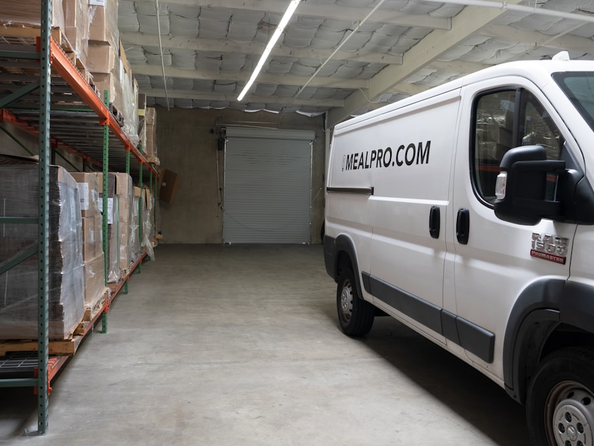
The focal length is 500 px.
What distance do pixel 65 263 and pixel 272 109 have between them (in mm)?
13034

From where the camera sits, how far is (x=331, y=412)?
130 inches

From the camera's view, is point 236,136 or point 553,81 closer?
point 553,81

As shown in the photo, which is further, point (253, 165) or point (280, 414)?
point (253, 165)

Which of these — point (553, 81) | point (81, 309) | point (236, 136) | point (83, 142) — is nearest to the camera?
point (553, 81)

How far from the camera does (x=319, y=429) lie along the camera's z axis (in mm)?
3047

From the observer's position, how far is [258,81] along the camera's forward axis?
11534mm

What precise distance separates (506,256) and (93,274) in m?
3.28

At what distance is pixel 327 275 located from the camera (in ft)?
31.4

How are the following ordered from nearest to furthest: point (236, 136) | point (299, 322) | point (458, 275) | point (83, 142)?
point (458, 275) < point (299, 322) < point (83, 142) < point (236, 136)

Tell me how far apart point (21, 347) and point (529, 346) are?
2853mm

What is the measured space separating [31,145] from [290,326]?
439 cm

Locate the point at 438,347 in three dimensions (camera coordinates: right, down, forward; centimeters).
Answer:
(140, 123, 493)

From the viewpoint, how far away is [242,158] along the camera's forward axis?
15473 mm

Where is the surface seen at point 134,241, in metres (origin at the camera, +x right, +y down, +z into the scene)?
(-2.54, 0.29, 7.85)

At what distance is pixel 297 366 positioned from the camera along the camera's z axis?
4.25 metres

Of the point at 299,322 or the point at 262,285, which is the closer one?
the point at 299,322

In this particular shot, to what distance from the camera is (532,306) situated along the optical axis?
234cm

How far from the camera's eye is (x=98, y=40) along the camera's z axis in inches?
181

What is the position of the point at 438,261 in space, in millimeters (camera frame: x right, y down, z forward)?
(929, 254, 3261)

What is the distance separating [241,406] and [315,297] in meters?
4.10

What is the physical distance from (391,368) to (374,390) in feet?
1.81

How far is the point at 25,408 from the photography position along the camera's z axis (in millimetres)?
3294
